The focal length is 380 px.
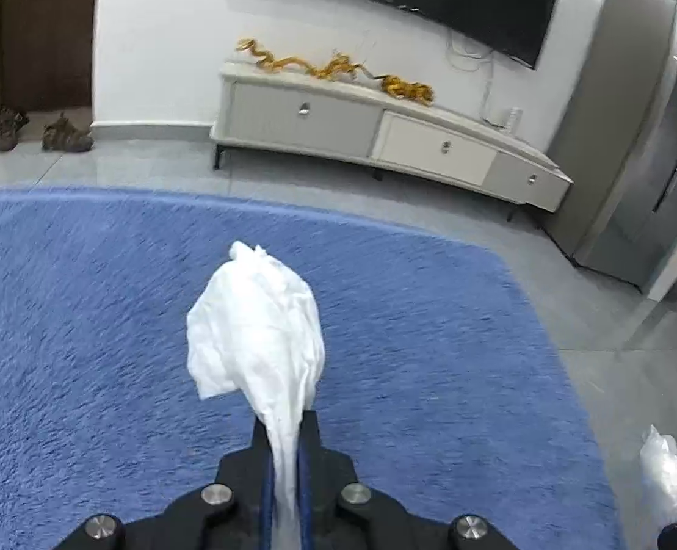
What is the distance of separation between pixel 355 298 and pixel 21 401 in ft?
0.784

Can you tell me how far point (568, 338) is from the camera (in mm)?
1225

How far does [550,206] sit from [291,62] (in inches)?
60.23

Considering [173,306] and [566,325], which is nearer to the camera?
[173,306]

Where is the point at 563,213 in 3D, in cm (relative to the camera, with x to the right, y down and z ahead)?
(128.7, -38.5, 184.8)

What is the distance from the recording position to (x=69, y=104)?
5.646 feet

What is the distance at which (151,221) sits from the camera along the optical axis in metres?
0.288

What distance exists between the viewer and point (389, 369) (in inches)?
9.50

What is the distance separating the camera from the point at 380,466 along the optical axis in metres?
0.185

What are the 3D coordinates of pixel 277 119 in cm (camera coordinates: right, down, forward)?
(-21.4, -60.0, 133.5)

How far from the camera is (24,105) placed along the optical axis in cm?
160.7

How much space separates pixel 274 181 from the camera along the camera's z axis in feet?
4.726

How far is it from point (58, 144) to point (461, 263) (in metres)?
1.760

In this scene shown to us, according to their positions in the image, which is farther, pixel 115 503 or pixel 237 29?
pixel 237 29

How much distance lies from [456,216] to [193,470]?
170.0cm

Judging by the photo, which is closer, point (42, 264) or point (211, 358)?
point (211, 358)

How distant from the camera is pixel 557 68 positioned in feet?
5.284

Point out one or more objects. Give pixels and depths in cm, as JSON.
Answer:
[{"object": "white tissue", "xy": [257, 332], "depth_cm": 10.3}, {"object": "blue rug", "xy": [16, 340], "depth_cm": 16.7}]
